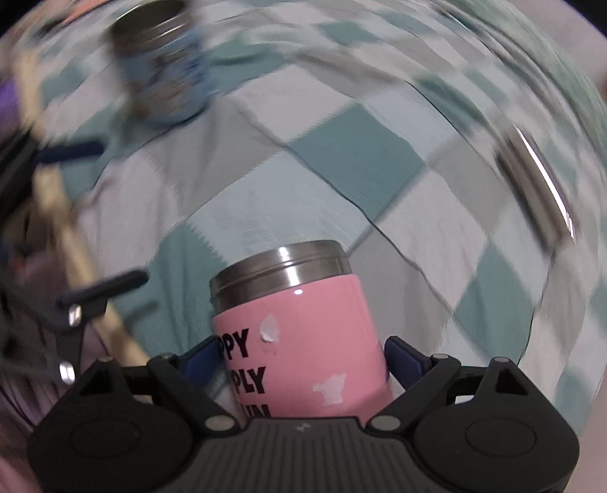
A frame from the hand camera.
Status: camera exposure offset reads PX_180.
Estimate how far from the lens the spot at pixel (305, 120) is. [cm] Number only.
23.0
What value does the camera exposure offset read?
The camera exposure offset reads PX_180.
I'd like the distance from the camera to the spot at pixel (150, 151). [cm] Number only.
20.0
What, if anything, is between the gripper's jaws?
A pink cylindrical container with a silver rim is between the jaws.
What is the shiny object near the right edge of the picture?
A silver metal cylinder
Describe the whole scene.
A black gripper with dark blue pads is positioned around a pink, silver-rimmed container with black lettering. Beneath it is a patchwork-patterned fabric in teal, grey and white. A blurry blue patterned container and a shiny silver cylinder are also on the fabric.
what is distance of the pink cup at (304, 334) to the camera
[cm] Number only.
10.2
